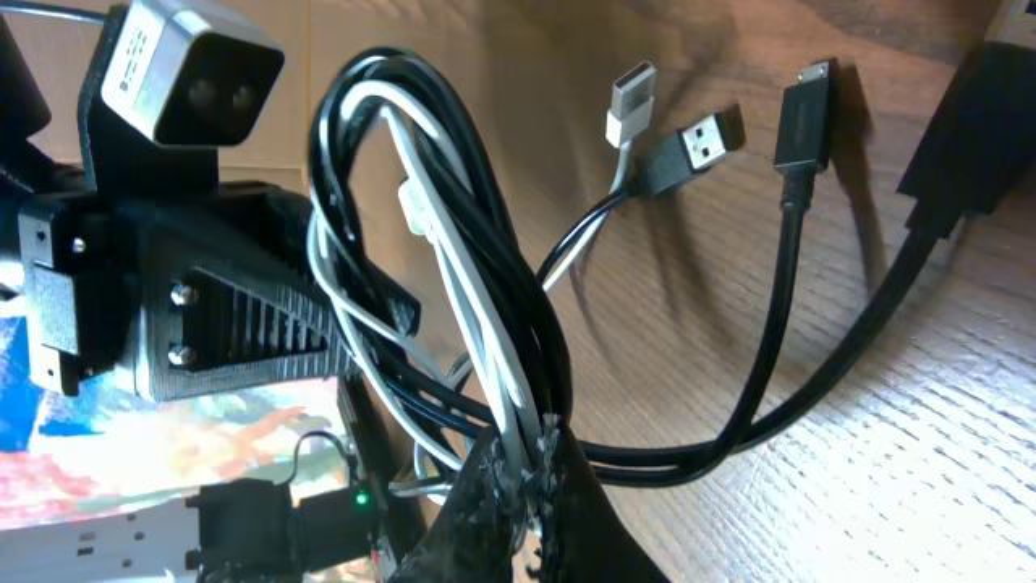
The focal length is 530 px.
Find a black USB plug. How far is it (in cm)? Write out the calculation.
Pixel: (803, 135)
Edge pixels: (794, 205), (816, 64)
Size in pixels = √((816 − 794)² + (205 − 64)²) = 143 px
Physical size ≈ 3.4 cm
Depth = focal length × physical size / size in pixels = 530 × 3.4 / 143 = 12.6 cm
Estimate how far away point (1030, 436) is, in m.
0.10
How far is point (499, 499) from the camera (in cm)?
7.2
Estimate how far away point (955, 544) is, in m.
0.11
